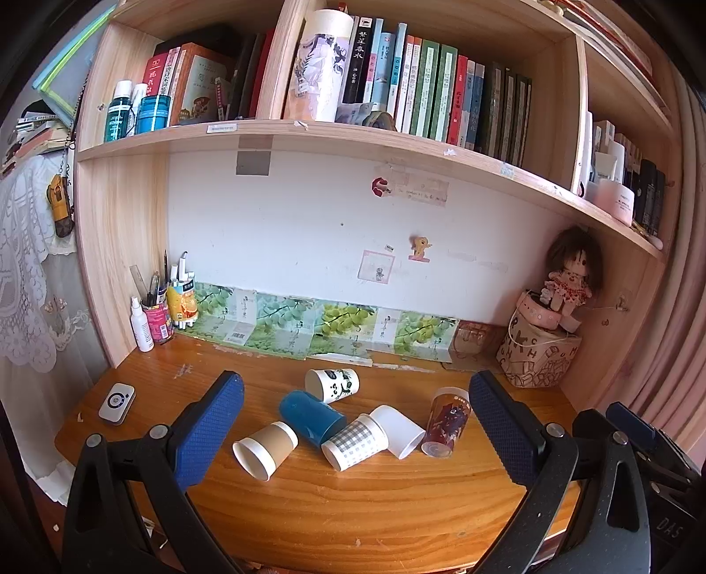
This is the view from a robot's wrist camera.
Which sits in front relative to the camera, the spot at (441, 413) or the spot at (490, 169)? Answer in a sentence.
For the spot at (441, 413) versus the spot at (490, 169), closer to the camera is the spot at (490, 169).

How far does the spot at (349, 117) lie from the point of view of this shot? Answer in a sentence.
The spot at (349, 117) appears at a camera distance of 281 mm.

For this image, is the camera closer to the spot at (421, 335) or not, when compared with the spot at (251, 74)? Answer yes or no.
no

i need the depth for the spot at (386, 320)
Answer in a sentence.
The spot at (386, 320) has a depth from the camera of 664 mm.

